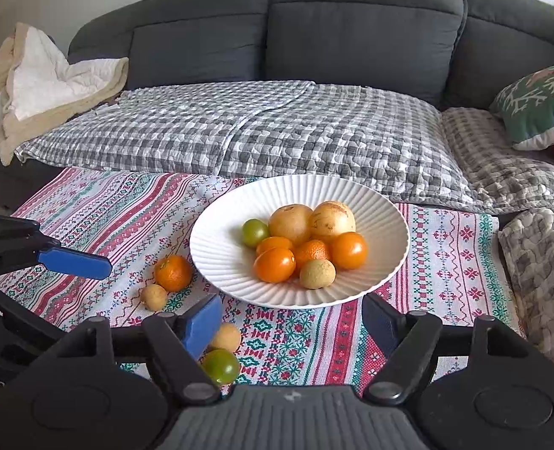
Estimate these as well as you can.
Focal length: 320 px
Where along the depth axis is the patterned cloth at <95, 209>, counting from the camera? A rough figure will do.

Approximately 17 in.

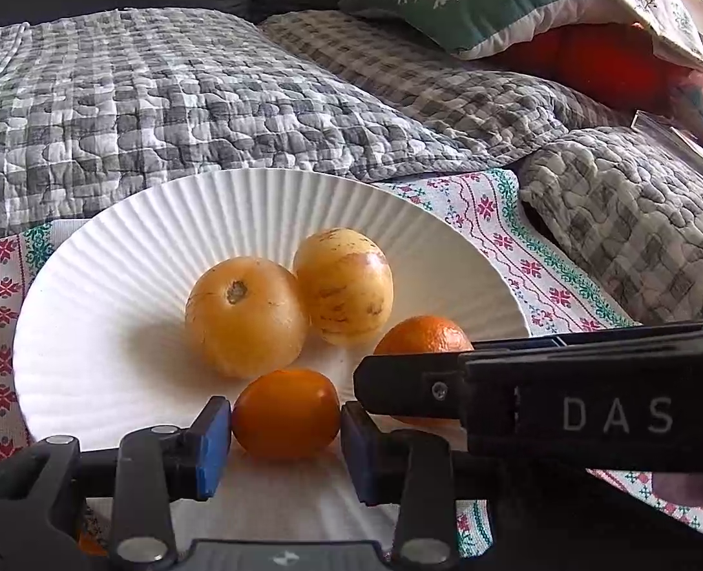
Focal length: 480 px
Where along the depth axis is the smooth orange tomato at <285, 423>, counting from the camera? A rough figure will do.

Approximately 5 in.

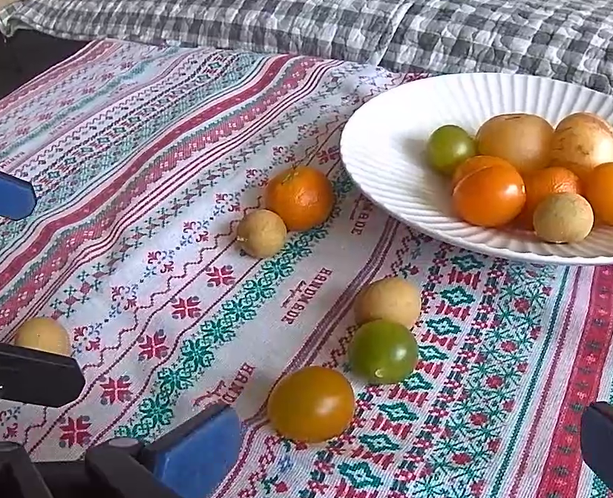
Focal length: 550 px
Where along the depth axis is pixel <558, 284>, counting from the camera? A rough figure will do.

Approximately 10 in.

